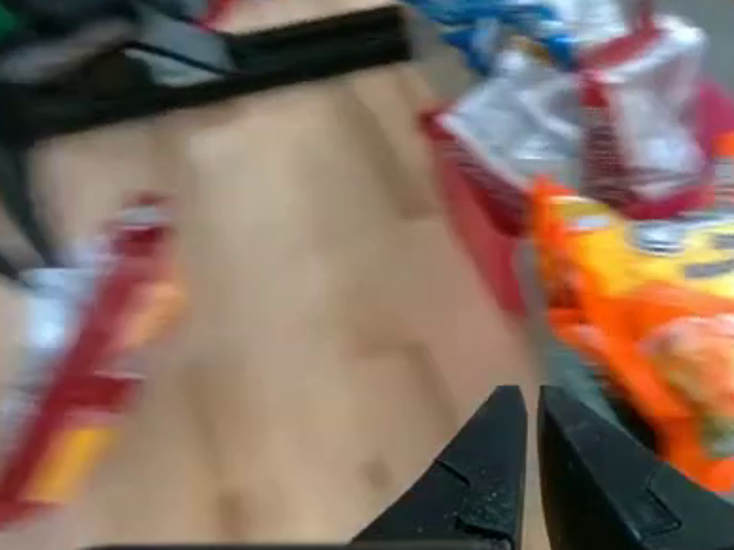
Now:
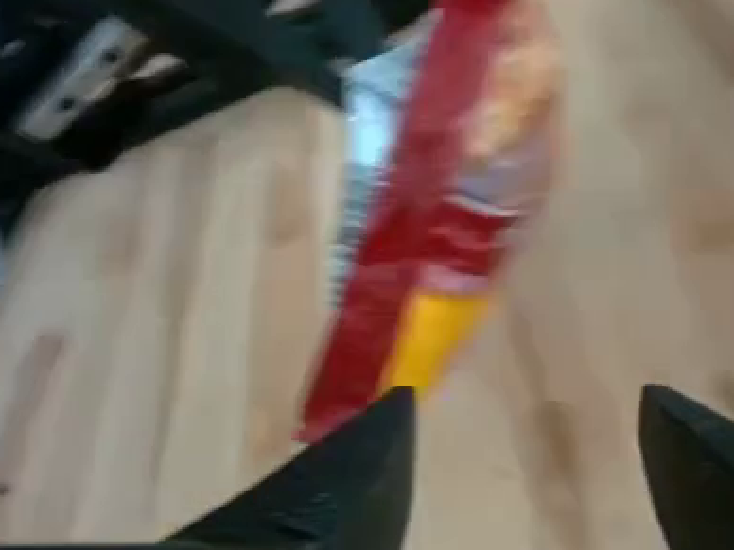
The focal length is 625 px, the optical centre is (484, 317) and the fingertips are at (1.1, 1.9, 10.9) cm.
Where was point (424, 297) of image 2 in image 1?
[73, 430]
